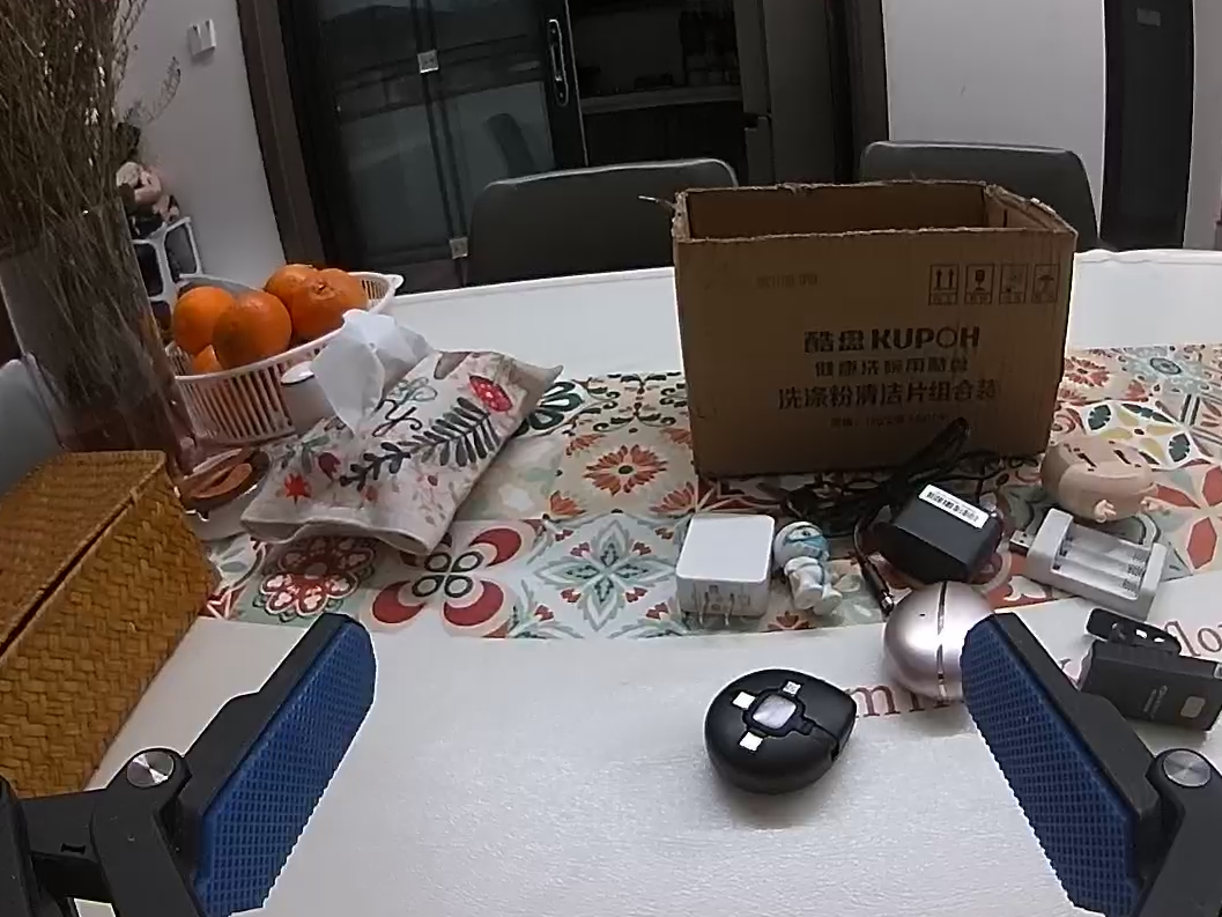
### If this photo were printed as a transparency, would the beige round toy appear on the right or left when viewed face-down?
left

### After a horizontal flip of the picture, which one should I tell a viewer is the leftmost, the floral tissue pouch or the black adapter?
the black adapter

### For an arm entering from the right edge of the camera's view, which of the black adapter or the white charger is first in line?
the black adapter

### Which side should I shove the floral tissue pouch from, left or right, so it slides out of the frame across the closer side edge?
right

